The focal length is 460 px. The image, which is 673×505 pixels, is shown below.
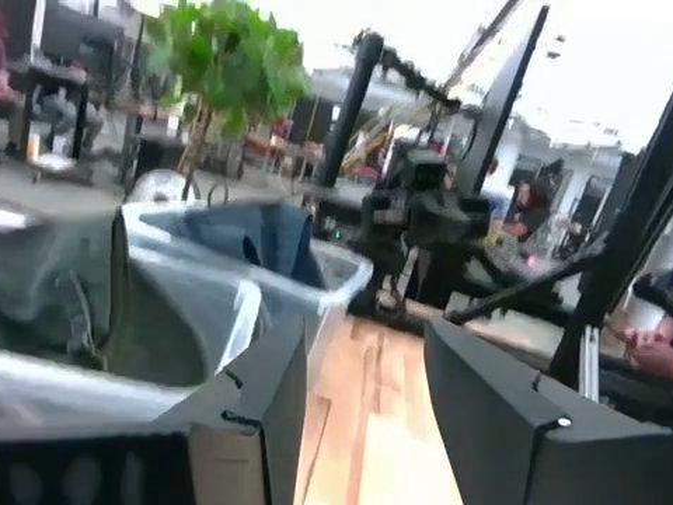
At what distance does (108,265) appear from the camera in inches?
12.60

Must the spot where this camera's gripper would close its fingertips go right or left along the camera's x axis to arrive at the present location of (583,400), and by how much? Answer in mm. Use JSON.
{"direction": "right", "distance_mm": 28}

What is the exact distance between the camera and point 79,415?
17.8 cm

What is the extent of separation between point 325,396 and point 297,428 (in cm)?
34.3

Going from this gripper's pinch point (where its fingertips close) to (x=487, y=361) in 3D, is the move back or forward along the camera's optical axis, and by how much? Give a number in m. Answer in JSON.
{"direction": "back", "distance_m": 0.029}

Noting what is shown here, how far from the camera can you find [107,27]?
318.3 centimetres

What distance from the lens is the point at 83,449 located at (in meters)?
0.034

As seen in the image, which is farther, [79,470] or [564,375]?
[564,375]

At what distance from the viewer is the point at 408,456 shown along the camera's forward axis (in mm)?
367

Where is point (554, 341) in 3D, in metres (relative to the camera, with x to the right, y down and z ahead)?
(0.311, 0.127, 0.647)

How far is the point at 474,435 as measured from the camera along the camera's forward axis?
7.9 cm

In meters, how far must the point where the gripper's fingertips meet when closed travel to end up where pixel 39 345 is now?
0.291

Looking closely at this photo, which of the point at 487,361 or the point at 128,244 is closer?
the point at 487,361

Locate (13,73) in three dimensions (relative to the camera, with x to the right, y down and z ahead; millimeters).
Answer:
(-2376, -1314, 3280)

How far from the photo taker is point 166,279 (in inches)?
13.43

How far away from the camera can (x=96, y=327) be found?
31.2cm

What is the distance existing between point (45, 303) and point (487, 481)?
0.328 meters

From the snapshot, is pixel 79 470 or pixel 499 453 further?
pixel 499 453

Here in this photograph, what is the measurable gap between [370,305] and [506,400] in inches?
21.48

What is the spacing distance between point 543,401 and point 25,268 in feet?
1.165

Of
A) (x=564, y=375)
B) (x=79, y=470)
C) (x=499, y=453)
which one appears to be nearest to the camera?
(x=79, y=470)

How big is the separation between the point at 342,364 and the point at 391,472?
0.449 feet

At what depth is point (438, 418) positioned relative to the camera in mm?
95

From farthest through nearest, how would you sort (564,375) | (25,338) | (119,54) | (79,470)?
(119,54), (564,375), (25,338), (79,470)

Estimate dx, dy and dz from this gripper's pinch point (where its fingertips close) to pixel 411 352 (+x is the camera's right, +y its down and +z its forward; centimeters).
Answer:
(7.7, 9.5, 41.3)

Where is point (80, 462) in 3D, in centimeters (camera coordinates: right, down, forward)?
(-2.0, 1.6, 3.5)

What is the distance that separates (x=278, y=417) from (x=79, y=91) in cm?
391.1
